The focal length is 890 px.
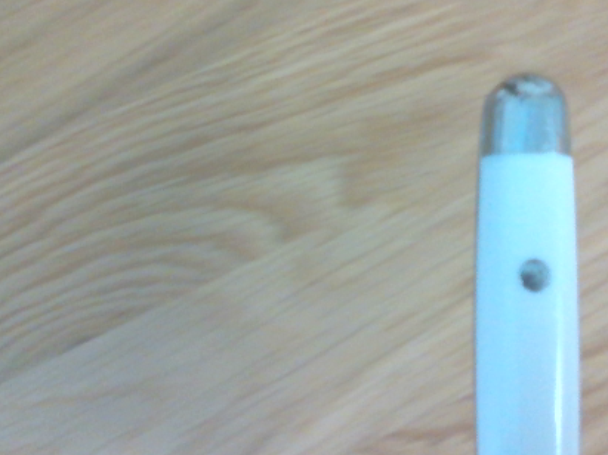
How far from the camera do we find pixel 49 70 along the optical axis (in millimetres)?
218

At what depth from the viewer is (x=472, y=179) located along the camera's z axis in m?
0.211

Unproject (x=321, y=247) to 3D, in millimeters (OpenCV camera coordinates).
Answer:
(4, 5, 211)

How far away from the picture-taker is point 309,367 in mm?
208

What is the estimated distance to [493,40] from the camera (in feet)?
0.703

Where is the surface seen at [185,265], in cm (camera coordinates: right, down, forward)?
(-2.8, 0.9, 21.2)

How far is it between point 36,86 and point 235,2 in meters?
0.053

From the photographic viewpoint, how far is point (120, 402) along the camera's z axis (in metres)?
0.210

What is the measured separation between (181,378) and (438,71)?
0.095 metres

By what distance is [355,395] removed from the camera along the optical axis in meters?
0.207

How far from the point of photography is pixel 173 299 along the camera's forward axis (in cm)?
21.2

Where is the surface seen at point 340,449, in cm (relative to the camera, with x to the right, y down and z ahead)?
(0.8, 5.0, 20.6)

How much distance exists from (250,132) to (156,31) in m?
0.034

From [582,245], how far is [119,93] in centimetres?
11.5

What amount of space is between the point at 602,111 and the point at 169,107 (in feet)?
0.339

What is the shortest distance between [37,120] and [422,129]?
93 mm

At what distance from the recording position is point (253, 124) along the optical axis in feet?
0.707

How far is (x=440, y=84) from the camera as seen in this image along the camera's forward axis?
214 millimetres
